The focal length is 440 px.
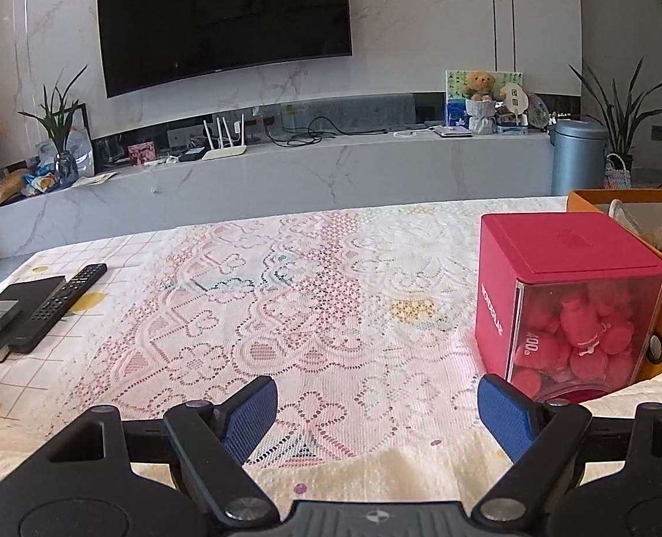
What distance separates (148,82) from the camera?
179.4 centimetres

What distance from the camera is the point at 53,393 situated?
0.37 m

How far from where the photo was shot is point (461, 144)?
177.6 cm

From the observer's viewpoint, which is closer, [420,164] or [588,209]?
[588,209]

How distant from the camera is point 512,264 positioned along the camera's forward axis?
26.1cm

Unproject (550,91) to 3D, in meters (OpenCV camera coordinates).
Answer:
(1.086, -0.915, 1.870)

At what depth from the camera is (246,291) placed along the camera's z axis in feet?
1.70

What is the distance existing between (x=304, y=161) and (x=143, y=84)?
0.89 metres

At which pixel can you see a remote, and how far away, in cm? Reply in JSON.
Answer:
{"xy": [67, 292], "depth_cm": 55.0}

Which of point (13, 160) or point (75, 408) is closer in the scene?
point (75, 408)

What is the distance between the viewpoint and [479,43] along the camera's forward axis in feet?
5.86

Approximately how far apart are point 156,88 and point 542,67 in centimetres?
190.6

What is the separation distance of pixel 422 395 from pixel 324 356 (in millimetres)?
101

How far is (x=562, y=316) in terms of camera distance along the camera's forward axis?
254 mm

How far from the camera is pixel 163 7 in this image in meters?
1.63

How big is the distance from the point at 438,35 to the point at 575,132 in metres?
0.78

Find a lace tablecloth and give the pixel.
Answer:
(288, 310)

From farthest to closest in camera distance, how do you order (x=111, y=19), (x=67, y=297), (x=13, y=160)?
1. (x=13, y=160)
2. (x=111, y=19)
3. (x=67, y=297)

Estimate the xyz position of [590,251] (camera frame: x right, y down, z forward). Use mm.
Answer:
(180, -13, 265)
